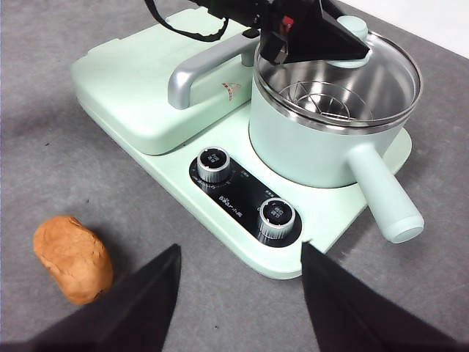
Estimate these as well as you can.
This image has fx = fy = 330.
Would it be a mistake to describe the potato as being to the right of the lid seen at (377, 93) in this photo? yes
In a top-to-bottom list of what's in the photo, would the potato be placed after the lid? yes
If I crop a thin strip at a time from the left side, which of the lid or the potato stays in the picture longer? the lid
